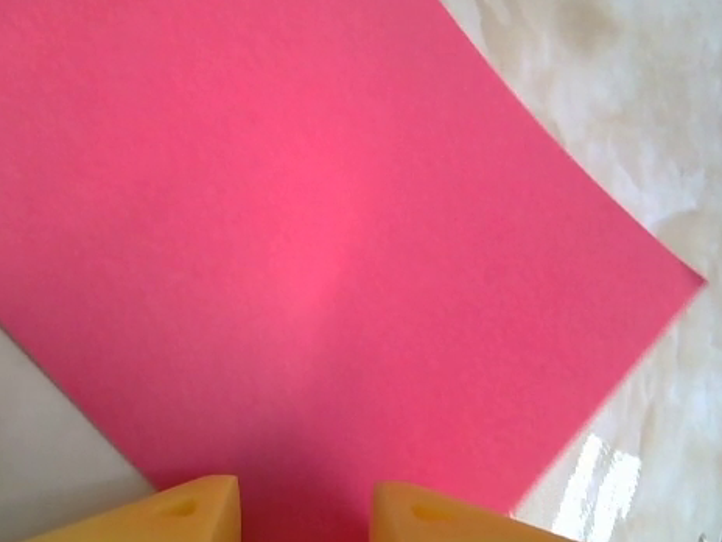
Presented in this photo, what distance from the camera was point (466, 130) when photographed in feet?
0.450

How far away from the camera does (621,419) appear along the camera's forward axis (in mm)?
173

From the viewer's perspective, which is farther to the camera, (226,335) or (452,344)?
(452,344)

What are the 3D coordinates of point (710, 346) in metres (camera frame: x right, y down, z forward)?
(0.115, 0.025, 0.213)

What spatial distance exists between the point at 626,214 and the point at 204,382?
132 mm

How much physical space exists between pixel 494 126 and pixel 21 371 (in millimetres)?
111

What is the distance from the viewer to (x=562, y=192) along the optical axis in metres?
0.156

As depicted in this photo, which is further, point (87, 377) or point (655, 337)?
point (655, 337)

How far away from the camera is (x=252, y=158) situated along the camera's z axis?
0.102m

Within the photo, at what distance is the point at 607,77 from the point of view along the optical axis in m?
0.184

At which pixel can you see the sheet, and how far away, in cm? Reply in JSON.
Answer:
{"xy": [280, 187], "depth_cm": 10.4}

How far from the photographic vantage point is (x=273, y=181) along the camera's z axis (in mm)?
103

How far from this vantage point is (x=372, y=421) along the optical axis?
0.109m

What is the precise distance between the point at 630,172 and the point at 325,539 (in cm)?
14.2

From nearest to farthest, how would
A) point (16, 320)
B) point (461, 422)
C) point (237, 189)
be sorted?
point (16, 320), point (237, 189), point (461, 422)

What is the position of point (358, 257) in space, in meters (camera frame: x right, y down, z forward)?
(-0.001, -0.002, 0.112)

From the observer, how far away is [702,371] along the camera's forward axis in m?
0.207

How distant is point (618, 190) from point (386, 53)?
0.302ft
